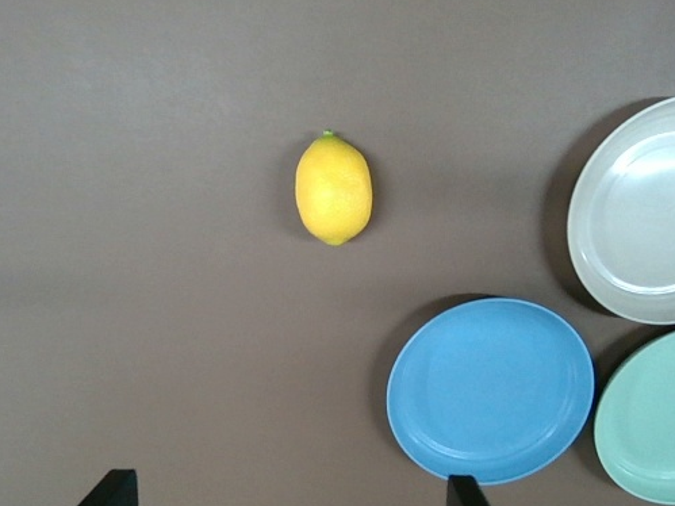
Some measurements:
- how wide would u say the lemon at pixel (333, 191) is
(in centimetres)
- My estimate is 6.1cm.
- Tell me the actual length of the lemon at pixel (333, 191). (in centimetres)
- 9.2cm or so.
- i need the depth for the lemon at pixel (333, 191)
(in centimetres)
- Somewhere near 41.5cm.
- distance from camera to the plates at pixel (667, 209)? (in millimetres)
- It's roughly 464mm from the lens.
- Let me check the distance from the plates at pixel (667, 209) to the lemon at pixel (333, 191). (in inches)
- Roughly 11.9in.
